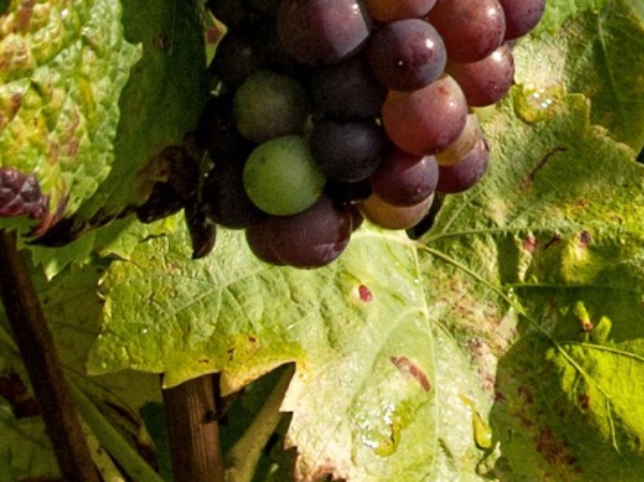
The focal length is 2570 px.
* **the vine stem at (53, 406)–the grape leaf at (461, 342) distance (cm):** 6.7
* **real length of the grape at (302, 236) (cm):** 1.4
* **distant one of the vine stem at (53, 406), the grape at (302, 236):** vine stem
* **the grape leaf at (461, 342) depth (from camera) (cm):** 39.9
